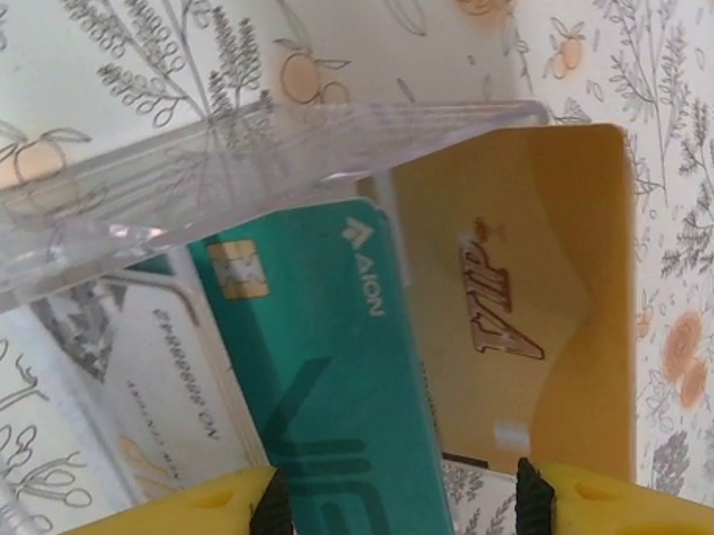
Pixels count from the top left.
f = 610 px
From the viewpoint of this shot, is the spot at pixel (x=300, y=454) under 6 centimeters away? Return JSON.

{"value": false}

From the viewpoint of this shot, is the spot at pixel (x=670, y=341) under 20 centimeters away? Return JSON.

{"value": false}

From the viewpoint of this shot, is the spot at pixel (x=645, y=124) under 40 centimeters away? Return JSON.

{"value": true}

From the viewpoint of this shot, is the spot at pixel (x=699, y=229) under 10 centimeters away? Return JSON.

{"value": false}

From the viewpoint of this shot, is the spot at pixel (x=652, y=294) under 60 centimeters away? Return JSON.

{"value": true}

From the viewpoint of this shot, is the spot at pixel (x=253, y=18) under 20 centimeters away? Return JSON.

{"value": true}

